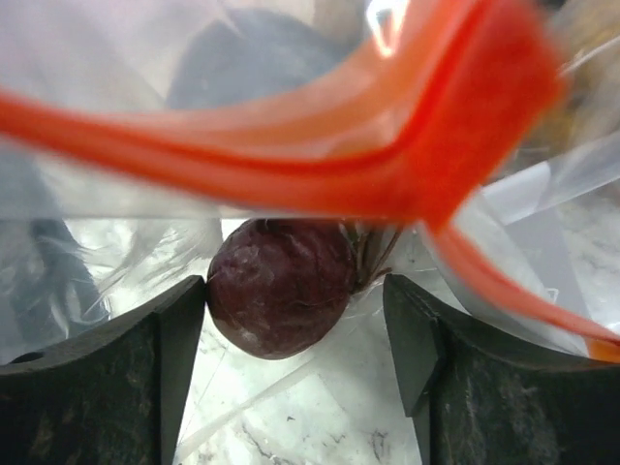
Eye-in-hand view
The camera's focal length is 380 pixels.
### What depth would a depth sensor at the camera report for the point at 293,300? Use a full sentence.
The point at 293,300 is at a depth of 13.3 cm.

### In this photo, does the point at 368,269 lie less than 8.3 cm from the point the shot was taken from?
no

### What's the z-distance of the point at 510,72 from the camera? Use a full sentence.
The depth at the point at 510,72 is 13.8 cm.

